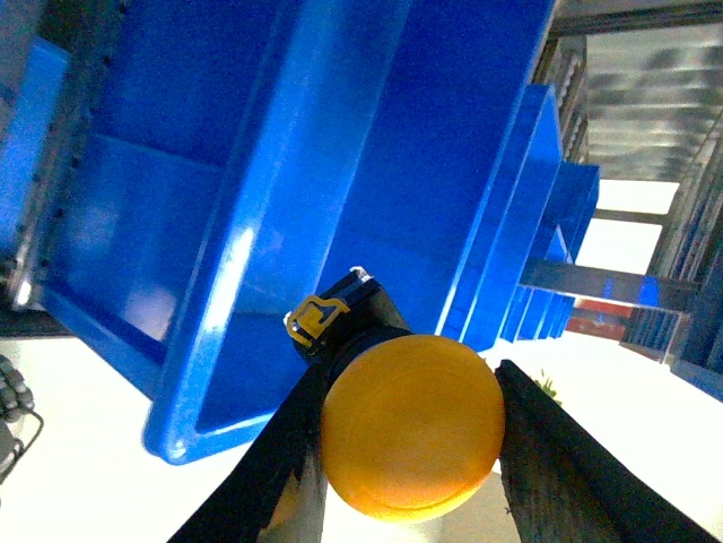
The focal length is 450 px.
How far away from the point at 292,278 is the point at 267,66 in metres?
0.339

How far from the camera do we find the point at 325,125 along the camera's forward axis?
0.499 m

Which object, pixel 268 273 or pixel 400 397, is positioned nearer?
pixel 400 397

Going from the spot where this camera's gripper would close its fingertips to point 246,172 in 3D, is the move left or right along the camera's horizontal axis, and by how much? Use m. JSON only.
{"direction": "left", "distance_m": 0.059}

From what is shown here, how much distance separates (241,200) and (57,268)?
189mm

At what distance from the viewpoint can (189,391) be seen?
20.8cm

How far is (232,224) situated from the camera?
0.648 ft

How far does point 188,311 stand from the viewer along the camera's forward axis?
20.4 centimetres

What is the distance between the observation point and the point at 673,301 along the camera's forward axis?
92.0 cm

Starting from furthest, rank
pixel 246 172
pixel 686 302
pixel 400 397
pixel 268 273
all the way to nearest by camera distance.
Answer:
pixel 686 302
pixel 268 273
pixel 246 172
pixel 400 397

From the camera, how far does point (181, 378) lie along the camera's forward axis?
20.4 centimetres

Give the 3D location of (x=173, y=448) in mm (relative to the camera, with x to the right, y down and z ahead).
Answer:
(-88, 79, 209)

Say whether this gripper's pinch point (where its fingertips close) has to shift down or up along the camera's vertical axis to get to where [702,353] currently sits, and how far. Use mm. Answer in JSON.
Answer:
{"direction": "down", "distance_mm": 113}

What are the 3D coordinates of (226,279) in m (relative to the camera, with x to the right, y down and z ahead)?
(-0.062, 0.001, 0.205)

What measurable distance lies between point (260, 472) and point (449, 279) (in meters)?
0.463

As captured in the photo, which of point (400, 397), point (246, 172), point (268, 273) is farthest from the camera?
point (268, 273)

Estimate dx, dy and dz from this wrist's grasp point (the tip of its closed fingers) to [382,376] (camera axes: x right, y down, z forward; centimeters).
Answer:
(-0.5, -0.3, -1.9)

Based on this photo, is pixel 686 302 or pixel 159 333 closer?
pixel 159 333

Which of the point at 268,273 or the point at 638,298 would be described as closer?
the point at 268,273

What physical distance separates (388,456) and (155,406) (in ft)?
0.531

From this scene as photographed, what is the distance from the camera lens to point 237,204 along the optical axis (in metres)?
0.196

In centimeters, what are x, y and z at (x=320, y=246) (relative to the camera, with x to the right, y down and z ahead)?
(-5.1, -4.0, 55.3)

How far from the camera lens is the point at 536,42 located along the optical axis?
48.7cm

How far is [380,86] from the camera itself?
571mm

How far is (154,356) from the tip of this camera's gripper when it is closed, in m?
0.164

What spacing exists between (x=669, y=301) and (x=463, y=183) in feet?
2.230
